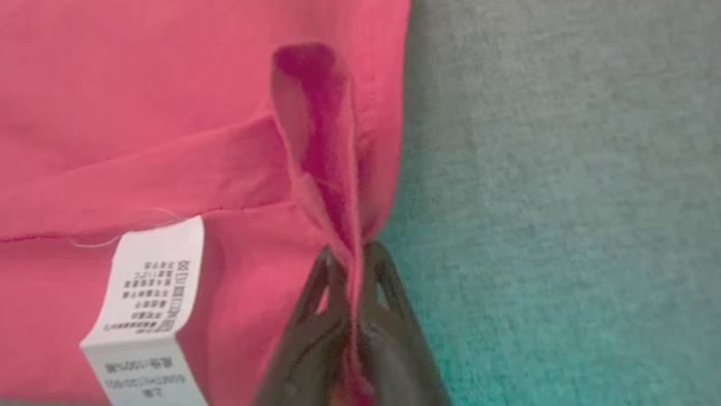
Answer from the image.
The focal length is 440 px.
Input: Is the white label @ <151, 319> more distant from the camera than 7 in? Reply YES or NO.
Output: NO.
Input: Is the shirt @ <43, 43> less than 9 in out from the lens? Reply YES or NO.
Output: YES.
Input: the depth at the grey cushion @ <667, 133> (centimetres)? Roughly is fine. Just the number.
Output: 11
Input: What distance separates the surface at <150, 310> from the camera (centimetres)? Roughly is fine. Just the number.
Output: 10
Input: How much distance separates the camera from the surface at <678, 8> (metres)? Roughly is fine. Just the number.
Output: 0.12
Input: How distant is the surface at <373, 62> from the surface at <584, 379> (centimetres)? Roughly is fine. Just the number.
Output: 10
